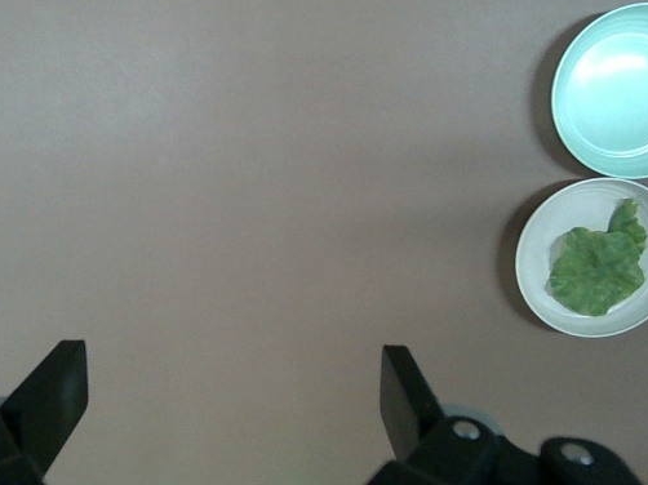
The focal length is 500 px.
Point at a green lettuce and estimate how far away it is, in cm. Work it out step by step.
Position in the image: (595, 271)
Endpoints: (581, 227), (623, 299)
Span in pixels = sqrt((623 - 581)^2 + (299 - 227)^2) = 83 px
Real span ≈ 10.6 cm
Distance = focal length * real span / span in pixels = 500 * 10.6 / 83 = 63.9 cm
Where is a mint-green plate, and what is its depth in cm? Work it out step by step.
Position in the image: (613, 90)
Endpoints: (613, 10), (613, 176)
Span in pixels = 176 - 10 = 166 px
Real span ≈ 18.7 cm
Distance = focal length * real span / span in pixels = 500 * 18.7 / 166 = 56.3 cm
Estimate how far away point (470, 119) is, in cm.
59.6
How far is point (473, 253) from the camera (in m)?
0.619
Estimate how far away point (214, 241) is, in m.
0.624
